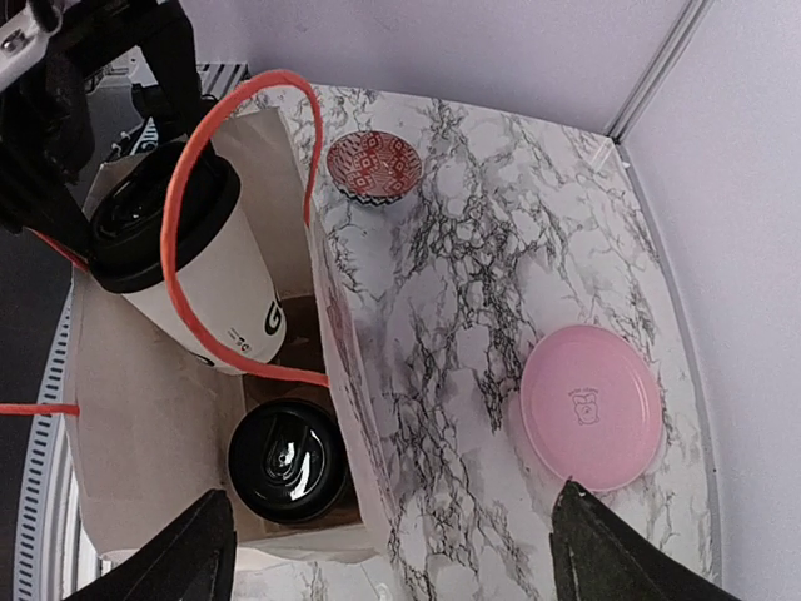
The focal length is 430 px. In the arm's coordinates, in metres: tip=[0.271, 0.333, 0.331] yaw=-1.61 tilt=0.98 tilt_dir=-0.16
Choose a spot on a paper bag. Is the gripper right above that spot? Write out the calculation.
Paper bag: at (152, 432)
Spot straight below the gripper: (335, 519)
Error right in the image ≈ -0.118 m
Error up in the image ≈ 0.039 m
Image right, in the arm's axes = (cos(yaw), sin(yaw)) = (cos(-1.61), sin(-1.61)) = (-0.039, -0.999)
Image up, in the arm's axes = (-sin(yaw), cos(yaw)) = (0.999, -0.039)
Move = error right · image right + error up · image up = -0.118 · (-0.039, -0.999) + 0.039 · (0.999, -0.039) = (0.044, 0.116) m
Target = tip + move = (0.271, 0.333) + (0.044, 0.116) = (0.315, 0.449) m
Distance to move = √(0.044² + 0.116²) = 0.124 m
Lined up (within 0.02 m)? 0.124 ≥ 0.02, so no
